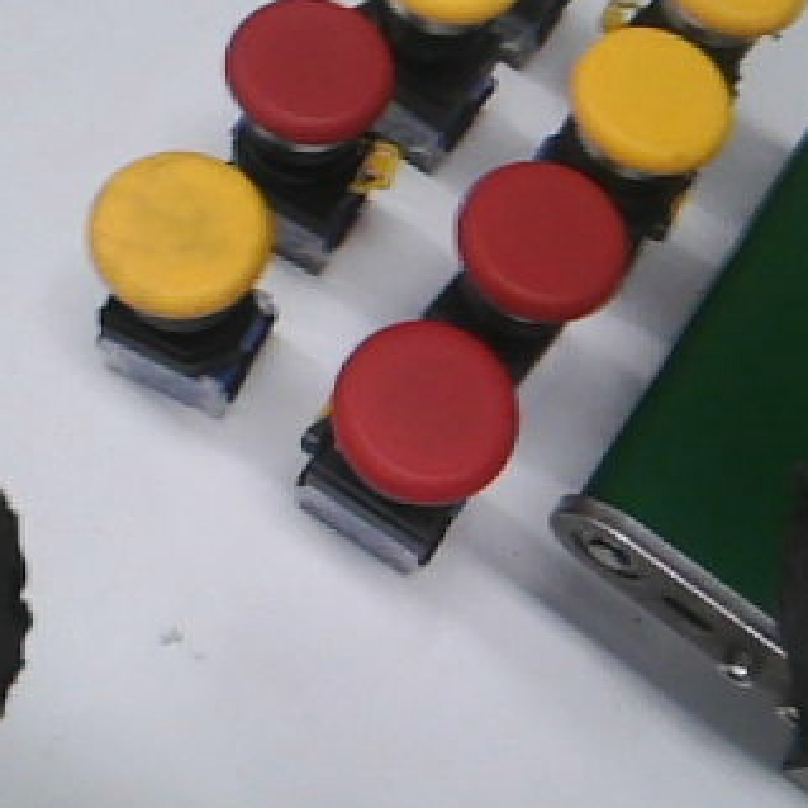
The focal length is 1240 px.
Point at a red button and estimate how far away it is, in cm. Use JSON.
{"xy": [424, 404], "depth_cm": 24.9}
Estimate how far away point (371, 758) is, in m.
0.29
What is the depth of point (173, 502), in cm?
30.9
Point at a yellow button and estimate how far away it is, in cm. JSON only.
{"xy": [181, 226], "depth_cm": 25.9}
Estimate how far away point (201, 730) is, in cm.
28.8
